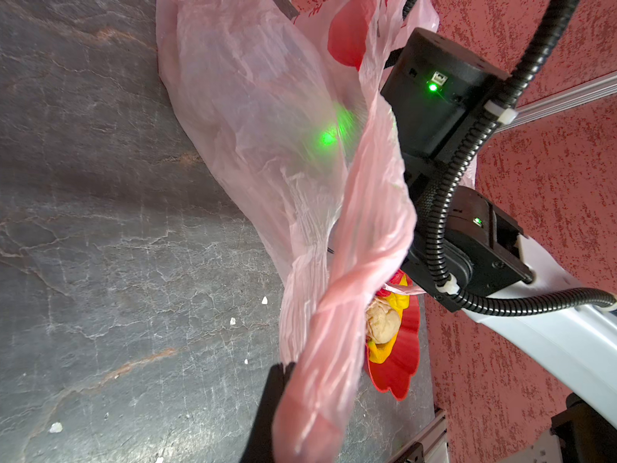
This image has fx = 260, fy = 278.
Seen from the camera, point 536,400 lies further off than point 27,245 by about 50.1 centimetres.
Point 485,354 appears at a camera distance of 72.6 centimetres.
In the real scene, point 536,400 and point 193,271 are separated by 82.3 centimetres, point to point.
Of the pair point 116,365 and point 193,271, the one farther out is point 193,271.
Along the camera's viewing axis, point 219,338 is 25.2 centimetres out.
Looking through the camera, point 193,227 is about 24.7 centimetres away.
